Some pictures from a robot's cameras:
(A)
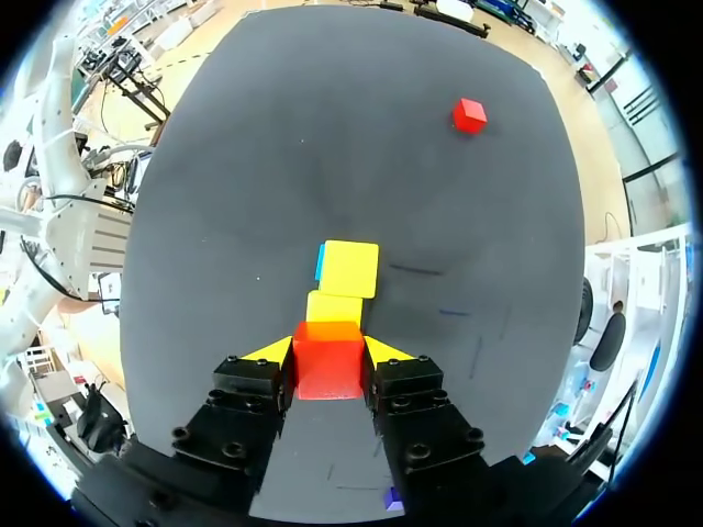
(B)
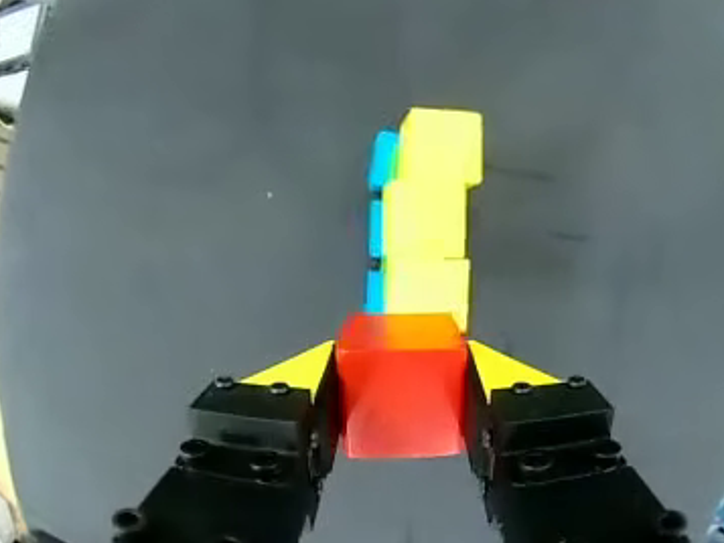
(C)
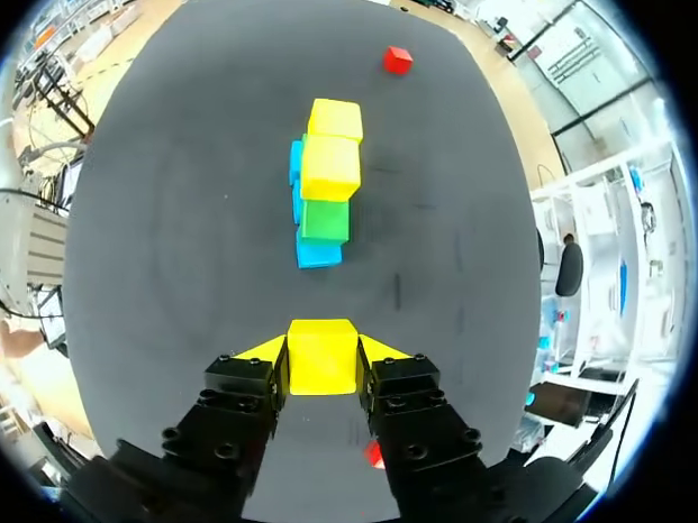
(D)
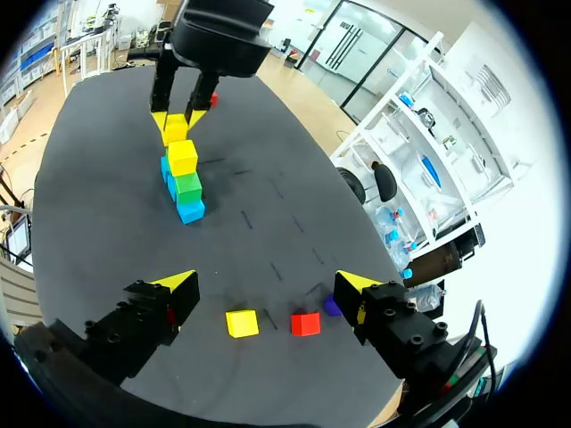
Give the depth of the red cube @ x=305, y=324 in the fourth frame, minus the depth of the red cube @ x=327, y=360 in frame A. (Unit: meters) 0.119 meters
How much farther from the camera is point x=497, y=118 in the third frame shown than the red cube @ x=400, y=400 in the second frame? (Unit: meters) 0.217 meters
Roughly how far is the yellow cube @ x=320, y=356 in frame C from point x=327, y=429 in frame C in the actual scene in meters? 0.157 meters
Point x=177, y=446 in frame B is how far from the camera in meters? 0.256 meters
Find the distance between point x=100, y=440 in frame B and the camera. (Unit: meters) 0.254 meters
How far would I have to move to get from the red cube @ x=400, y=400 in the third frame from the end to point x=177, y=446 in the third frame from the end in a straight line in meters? 0.228 meters
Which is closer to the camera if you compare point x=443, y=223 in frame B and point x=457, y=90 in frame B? Point x=443, y=223 in frame B
